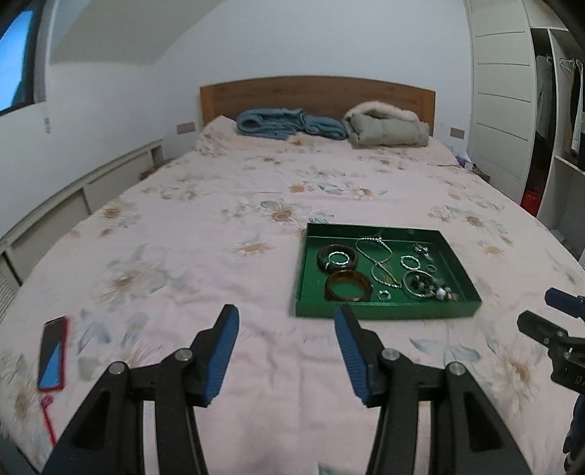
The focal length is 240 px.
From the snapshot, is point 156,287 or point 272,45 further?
point 272,45

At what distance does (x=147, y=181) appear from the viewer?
0.840 meters

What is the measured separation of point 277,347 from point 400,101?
1912mm

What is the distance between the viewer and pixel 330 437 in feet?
0.576

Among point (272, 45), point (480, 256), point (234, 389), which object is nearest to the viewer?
point (234, 389)

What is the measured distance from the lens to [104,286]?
36.0 cm

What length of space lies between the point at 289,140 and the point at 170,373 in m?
1.433

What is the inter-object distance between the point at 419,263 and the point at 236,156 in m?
1.039

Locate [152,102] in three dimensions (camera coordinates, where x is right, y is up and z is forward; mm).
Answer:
(-1161, 1154, 1495)

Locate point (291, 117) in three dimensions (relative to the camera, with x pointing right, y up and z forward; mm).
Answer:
(-2, 747, 1342)

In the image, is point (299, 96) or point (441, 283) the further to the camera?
point (299, 96)

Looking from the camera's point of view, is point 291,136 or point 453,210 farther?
point 291,136

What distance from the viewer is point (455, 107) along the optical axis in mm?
1474

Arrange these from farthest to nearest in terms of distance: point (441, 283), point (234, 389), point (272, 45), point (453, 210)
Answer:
point (272, 45), point (453, 210), point (441, 283), point (234, 389)

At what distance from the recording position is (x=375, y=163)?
1.028 meters

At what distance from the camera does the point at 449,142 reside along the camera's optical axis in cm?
165.0

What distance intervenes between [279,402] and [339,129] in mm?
1466

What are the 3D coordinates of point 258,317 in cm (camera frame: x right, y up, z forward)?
(-4.9, -11.3, 32.1)

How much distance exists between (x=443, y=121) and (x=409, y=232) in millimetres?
1826

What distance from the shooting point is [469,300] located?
309 mm

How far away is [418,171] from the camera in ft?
3.145

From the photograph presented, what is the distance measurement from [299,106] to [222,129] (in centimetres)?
60.2

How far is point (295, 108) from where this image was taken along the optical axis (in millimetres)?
1570
